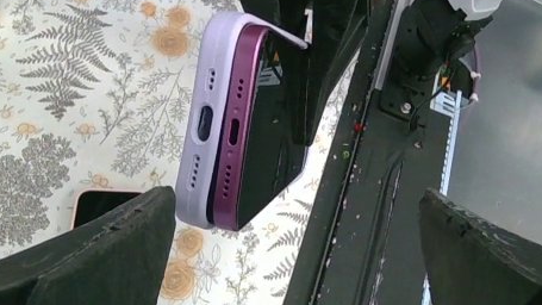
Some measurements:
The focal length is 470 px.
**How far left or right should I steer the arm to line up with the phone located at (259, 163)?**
I'd say 1.3 cm left.

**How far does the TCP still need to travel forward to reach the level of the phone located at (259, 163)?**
2.2 cm ahead.

